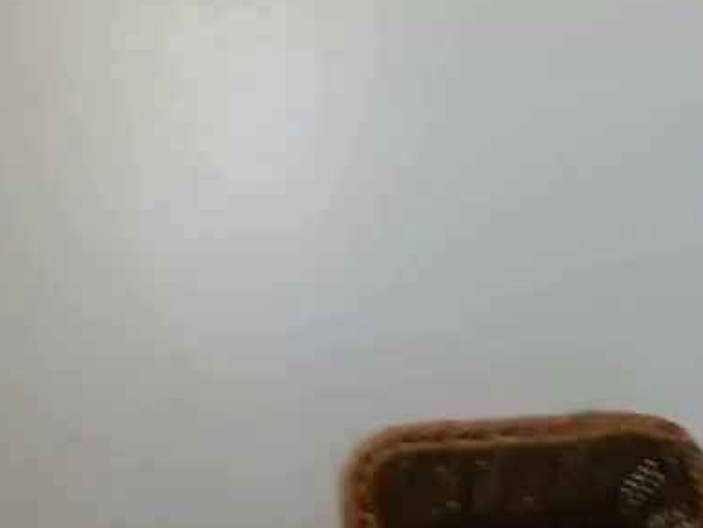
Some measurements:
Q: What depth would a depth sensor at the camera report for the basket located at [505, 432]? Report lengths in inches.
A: 20
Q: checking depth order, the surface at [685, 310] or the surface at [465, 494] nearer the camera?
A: surface at [465, 494]
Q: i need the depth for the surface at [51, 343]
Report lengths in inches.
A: 21
